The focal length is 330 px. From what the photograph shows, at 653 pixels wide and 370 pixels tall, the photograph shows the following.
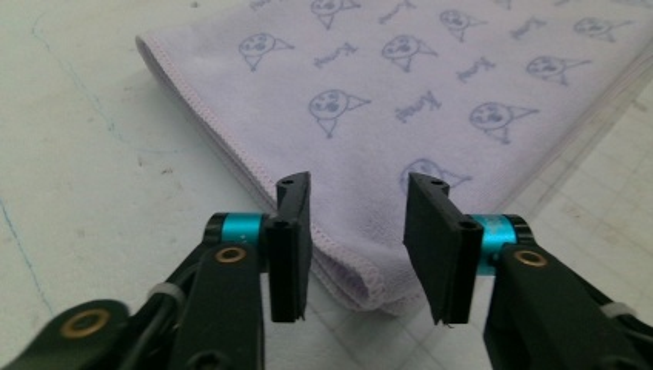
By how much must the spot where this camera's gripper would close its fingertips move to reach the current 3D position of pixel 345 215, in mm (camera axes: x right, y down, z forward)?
(-4, 4, 0)

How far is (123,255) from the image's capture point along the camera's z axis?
5.12 inches

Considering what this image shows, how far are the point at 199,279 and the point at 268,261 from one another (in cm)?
1.6

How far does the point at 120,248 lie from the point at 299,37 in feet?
0.460

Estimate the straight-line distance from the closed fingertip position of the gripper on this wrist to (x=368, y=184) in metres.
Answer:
0.014

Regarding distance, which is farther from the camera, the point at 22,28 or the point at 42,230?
the point at 22,28

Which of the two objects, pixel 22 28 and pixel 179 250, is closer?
pixel 179 250

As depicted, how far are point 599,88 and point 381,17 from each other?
0.123m

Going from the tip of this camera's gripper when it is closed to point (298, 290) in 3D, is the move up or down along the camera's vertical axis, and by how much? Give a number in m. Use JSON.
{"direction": "down", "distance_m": 0.017}

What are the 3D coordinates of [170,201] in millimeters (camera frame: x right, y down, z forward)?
(-67, 7, 144)

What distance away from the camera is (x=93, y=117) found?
0.556ft

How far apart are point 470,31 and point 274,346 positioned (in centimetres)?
19.9

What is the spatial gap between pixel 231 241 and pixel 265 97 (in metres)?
0.104

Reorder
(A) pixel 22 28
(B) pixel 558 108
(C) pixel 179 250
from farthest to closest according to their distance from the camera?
(A) pixel 22 28
(B) pixel 558 108
(C) pixel 179 250

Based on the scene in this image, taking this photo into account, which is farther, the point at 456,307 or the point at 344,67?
the point at 344,67

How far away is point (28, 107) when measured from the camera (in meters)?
0.172

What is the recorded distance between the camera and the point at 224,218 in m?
0.082

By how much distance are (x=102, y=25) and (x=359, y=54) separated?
0.555 feet

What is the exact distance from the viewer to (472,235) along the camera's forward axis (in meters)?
0.070

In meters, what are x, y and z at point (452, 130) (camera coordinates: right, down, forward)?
(0.058, -0.025, 0.152)

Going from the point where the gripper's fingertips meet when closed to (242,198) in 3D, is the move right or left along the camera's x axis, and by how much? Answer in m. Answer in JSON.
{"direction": "left", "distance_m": 0.047}

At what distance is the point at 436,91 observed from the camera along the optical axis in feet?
0.549

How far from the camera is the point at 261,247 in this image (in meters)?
0.077

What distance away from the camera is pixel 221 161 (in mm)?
157

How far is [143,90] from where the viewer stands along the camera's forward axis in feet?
0.598

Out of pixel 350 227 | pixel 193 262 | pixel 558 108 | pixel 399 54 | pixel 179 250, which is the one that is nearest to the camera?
pixel 193 262

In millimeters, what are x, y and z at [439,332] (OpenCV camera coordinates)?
(41, 53, 118)
